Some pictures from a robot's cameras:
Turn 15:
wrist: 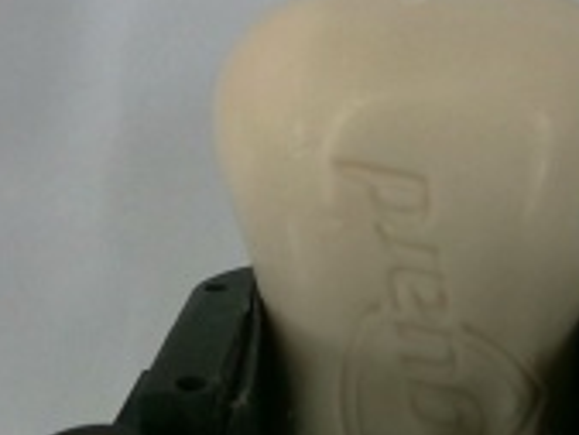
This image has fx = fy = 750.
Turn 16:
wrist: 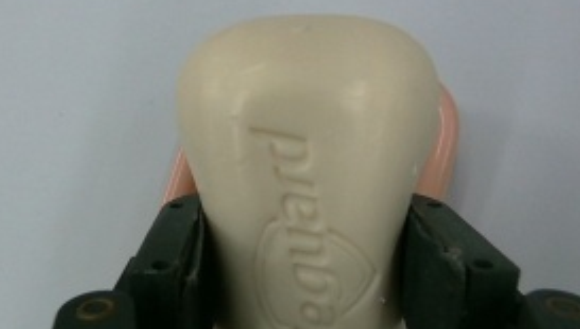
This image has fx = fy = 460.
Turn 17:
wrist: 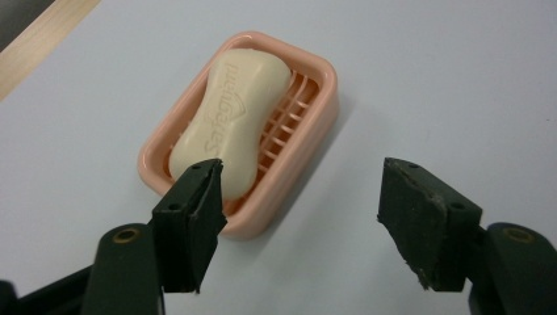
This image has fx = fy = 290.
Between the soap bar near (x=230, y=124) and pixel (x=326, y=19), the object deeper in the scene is pixel (x=326, y=19).
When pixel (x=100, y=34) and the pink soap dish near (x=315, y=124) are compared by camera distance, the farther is pixel (x=100, y=34).
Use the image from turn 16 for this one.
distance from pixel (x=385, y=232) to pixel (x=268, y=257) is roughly 21 mm
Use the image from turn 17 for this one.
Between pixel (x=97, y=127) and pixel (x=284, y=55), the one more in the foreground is pixel (x=284, y=55).
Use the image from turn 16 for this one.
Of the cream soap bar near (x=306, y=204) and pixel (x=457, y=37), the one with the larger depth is pixel (x=457, y=37).
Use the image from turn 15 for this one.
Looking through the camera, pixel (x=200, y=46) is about 133 mm away.
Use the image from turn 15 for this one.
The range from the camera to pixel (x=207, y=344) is 78 mm.
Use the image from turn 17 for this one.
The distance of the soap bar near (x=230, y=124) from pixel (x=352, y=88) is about 96 mm.
